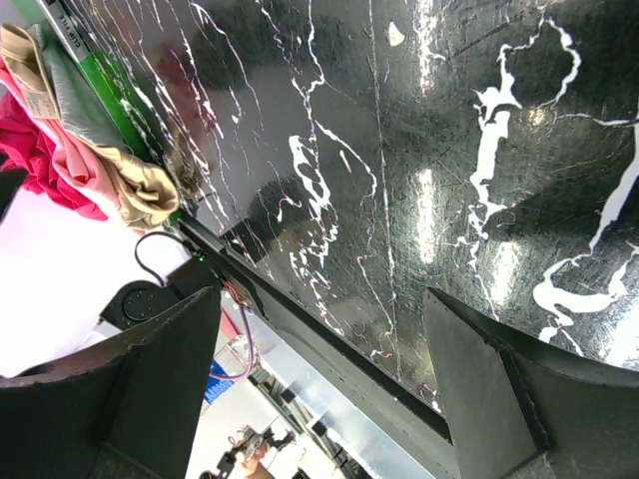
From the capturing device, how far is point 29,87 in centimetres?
39.3

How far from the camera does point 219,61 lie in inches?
7.92

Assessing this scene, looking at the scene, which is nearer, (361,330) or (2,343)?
(361,330)

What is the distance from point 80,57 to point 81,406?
40.6 centimetres

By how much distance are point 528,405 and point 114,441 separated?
0.080 meters

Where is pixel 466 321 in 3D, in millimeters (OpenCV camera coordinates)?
(39, 21, 105)

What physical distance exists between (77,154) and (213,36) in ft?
1.031

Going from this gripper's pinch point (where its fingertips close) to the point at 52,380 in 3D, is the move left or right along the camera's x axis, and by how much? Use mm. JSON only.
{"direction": "left", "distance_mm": 43}

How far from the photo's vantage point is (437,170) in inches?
5.35

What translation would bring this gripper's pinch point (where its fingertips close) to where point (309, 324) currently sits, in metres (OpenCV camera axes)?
(-0.013, 0.064, 0.254)

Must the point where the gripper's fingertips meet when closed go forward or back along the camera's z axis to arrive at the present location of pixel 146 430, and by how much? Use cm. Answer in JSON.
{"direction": "back", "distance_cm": 6.1}

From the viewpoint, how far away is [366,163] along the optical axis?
0.163 m

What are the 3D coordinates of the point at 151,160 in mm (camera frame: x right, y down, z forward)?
(-205, -100, 463)

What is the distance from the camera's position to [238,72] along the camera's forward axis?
7.67 inches

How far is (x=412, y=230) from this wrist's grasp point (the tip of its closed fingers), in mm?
52

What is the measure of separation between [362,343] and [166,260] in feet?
2.120

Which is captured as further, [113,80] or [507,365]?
[113,80]

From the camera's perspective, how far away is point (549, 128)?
0.099 metres

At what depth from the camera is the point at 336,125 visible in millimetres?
163

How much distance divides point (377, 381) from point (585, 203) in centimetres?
27.8

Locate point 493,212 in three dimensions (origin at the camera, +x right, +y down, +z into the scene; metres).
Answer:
(0.056, -0.011, 0.129)

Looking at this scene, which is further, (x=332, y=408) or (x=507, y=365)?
(x=332, y=408)

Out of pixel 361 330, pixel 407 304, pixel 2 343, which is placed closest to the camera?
pixel 407 304

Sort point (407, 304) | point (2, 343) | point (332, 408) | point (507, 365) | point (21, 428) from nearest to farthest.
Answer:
point (21, 428)
point (507, 365)
point (407, 304)
point (332, 408)
point (2, 343)

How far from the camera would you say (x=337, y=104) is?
0.154 metres

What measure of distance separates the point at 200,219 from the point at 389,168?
360 millimetres

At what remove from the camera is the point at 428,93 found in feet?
0.391
